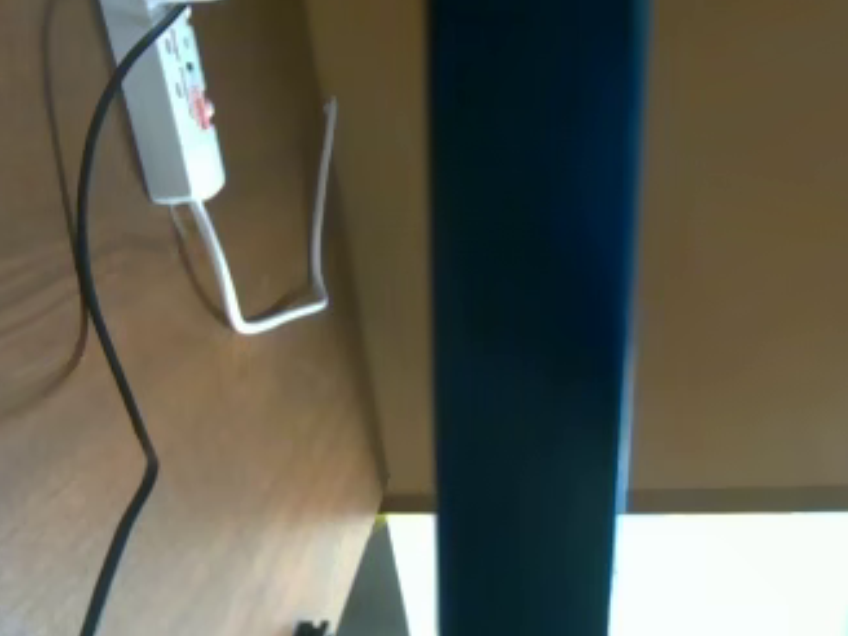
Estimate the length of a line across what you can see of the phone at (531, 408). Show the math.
Physical size ~ 1.3 cm
Opposite edges: (435, 408), (624, 408)
Size in the image = 624 - 435 = 189 px
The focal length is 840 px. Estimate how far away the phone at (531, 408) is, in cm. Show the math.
Depth = focal length * physical size / size in the image = 840 * 1.3 / 189 = 5.8 cm
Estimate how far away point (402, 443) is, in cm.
95.2
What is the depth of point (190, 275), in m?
0.505
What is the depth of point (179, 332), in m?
0.485
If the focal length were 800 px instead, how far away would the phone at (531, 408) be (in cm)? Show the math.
Depth = focal length * physical size / size in the image = 800 * 1.3 / 189 = 5.5 cm
